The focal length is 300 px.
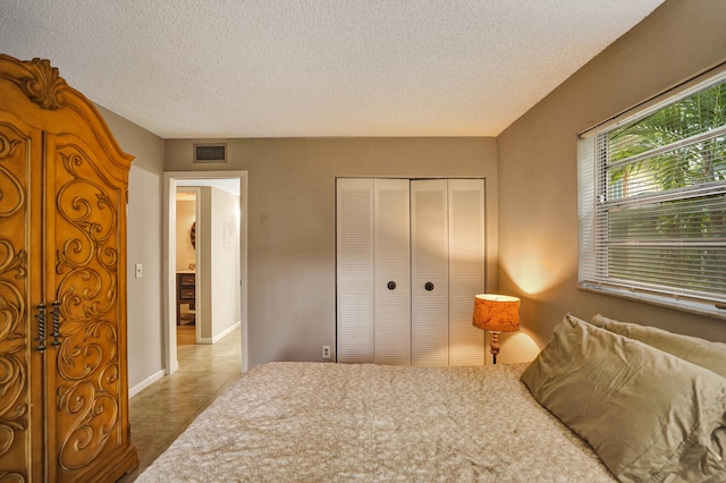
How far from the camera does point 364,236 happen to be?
3062mm

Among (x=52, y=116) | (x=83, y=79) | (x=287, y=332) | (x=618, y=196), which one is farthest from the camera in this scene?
(x=287, y=332)

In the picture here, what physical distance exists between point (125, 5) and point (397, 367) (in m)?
2.30

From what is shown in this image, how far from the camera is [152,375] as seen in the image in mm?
2938

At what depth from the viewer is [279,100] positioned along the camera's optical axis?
7.54ft

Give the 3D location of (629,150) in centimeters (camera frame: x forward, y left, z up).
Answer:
(161, -141, 48)

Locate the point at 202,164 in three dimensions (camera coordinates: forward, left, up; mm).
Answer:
(3137, 1653, 789)

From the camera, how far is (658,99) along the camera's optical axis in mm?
1385

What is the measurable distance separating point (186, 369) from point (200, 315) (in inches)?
45.3

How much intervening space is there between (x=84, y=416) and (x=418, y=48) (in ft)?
8.54

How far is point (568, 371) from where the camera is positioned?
1.30 meters

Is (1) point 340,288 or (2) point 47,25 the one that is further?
(1) point 340,288

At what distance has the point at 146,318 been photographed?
2.87 m

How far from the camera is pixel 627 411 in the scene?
0.99 m

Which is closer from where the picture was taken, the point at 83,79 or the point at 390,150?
the point at 83,79

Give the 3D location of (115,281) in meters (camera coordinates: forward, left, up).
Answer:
(1.74, 1.42, -0.23)

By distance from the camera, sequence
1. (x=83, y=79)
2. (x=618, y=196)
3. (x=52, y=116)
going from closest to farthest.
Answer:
(x=52, y=116) → (x=618, y=196) → (x=83, y=79)

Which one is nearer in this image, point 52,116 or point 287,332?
point 52,116

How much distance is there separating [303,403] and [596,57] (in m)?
2.47

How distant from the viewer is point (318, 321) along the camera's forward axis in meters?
3.05

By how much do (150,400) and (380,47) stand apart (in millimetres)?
3247

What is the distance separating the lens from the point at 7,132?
1228 millimetres

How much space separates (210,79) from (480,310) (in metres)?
2.52
